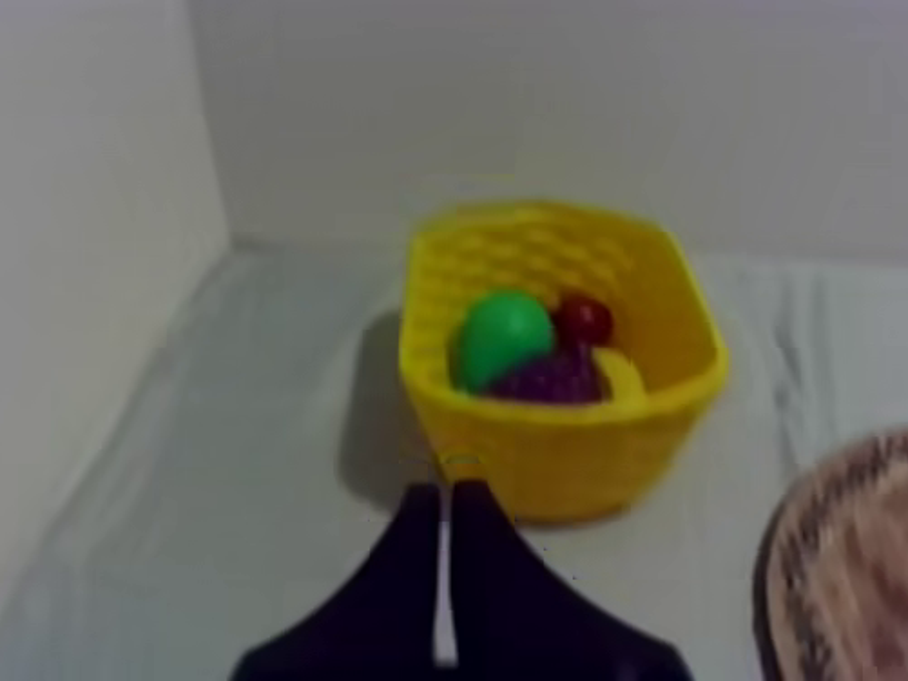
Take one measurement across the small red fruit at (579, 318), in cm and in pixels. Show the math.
Real size: about 4.6 cm
Opposite edges: (553, 317), (611, 321)
Apparent size = sqrt((611 - 553)^2 + (321 - 317)^2) = 58 px
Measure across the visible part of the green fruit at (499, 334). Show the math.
Real size: about 7.2 cm
Opposite edges: (459, 358), (544, 309)
Apparent size = sqrt((544 - 459)^2 + (358 - 309)^2) = 98 px
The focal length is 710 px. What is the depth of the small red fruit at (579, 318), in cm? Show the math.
Depth = focal length * real size / apparent size = 710 * 4.6 / 58 = 56.3 cm
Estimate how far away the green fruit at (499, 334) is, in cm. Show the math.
Depth = focal length * real size / apparent size = 710 * 7.2 / 98 = 52.2 cm
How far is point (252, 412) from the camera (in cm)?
55.7
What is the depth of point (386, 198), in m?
0.717
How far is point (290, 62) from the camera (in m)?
0.644
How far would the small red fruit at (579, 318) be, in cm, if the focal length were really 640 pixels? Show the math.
Depth = focal length * real size / apparent size = 640 * 4.6 / 58 = 50.8 cm
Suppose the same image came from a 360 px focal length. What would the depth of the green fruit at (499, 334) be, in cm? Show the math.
Depth = focal length * real size / apparent size = 360 * 7.2 / 98 = 26.4 cm
